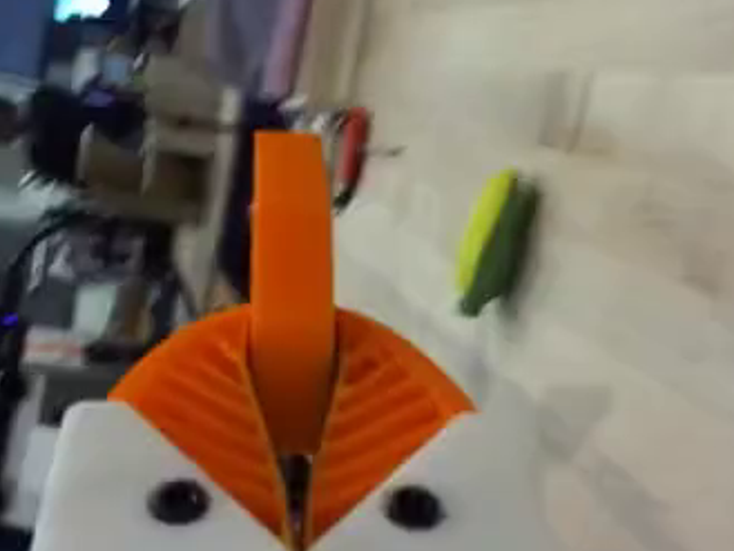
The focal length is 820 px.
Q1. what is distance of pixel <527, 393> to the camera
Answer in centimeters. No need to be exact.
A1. Roughly 47 cm

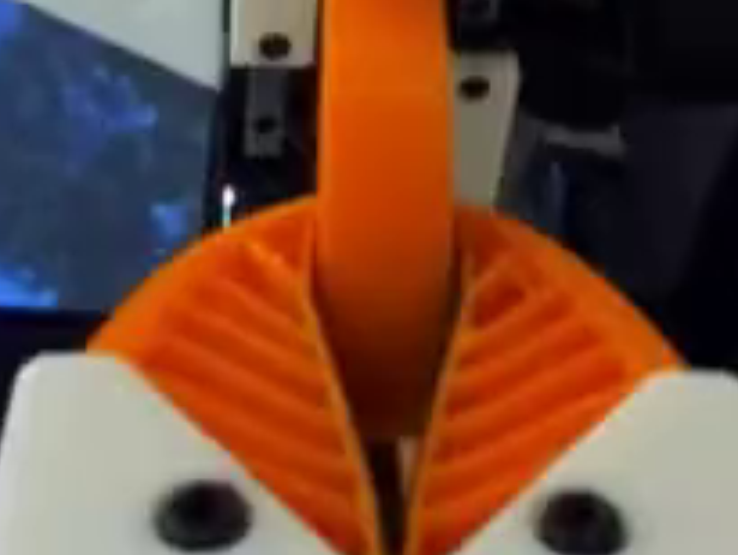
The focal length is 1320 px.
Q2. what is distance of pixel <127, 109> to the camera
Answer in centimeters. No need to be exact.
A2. Roughly 263 cm

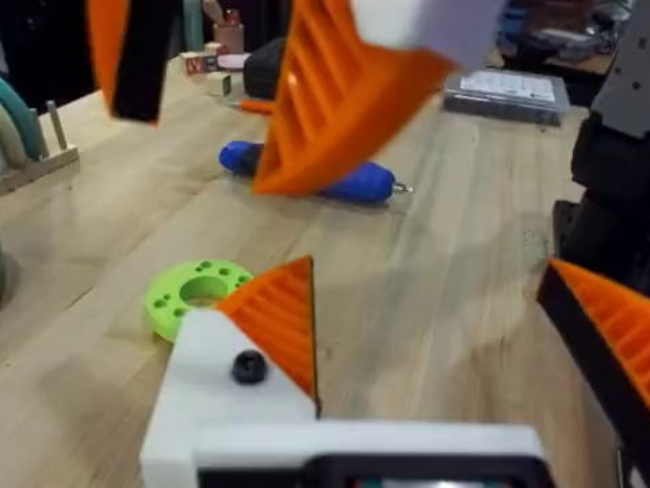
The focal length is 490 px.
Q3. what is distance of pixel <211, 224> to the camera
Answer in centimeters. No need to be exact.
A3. Roughly 50 cm

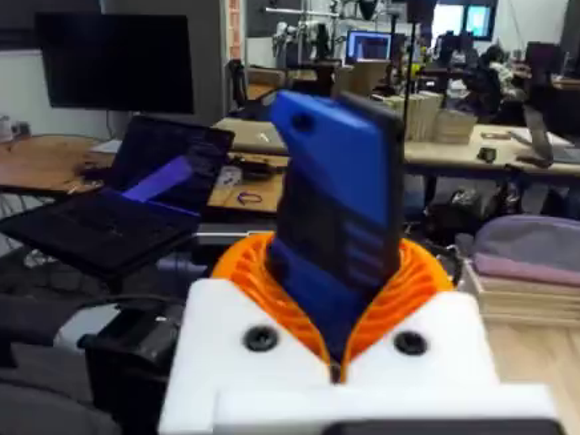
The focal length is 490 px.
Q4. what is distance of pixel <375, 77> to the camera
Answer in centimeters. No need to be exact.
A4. Roughly 207 cm

